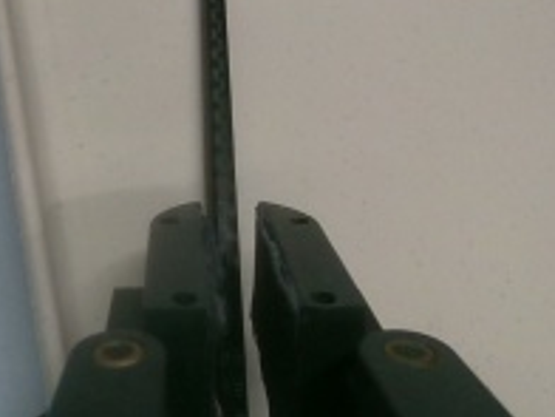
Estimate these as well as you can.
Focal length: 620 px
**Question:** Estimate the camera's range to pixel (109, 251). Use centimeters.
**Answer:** 10.9 centimeters

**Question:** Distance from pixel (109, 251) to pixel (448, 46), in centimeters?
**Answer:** 11.2 centimeters

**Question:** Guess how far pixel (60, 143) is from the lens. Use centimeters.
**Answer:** 11.1 centimeters

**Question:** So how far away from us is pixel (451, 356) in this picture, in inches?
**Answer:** 2.9 inches

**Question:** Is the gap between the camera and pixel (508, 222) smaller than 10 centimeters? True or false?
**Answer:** False

